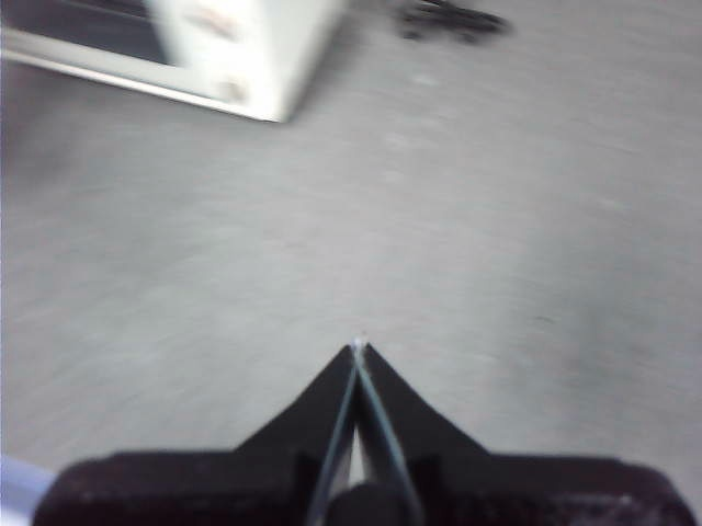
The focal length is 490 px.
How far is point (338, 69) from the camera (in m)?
0.592
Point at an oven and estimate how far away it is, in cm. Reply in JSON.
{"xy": [219, 55], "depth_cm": 45.1}
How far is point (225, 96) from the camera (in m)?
0.498
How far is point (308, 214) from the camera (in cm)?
50.8
